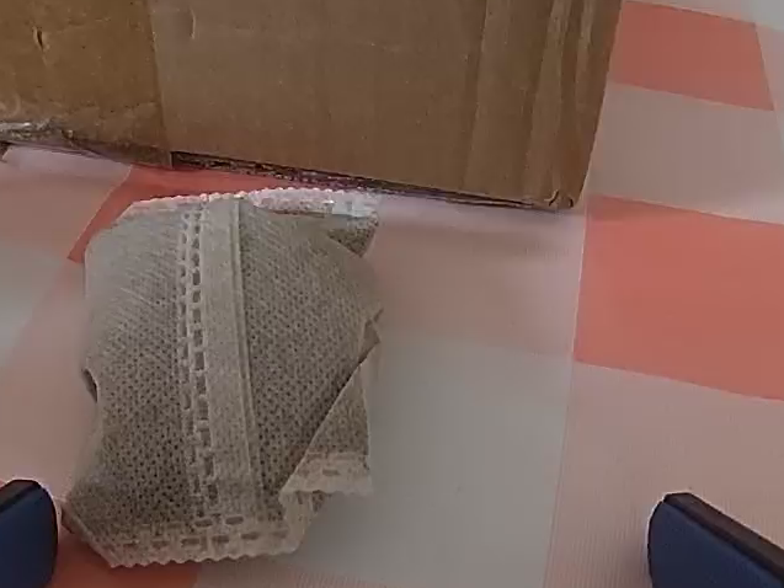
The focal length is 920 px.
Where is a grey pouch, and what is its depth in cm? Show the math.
Pixel: (233, 315)
Endpoints: (83, 372), (361, 384)
Span in pixels = sqrt((361 - 83)**2 + (384 - 372)**2) = 278 px
Actual span ~ 4.8 cm
Depth = focal length * actual span / span in pixels = 920 * 4.8 / 278 = 15.9 cm
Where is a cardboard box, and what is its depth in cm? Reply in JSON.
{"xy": [273, 10], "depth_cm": 18.0}
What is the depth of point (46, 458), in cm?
15.8
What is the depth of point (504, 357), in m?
0.18
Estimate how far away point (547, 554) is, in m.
0.15
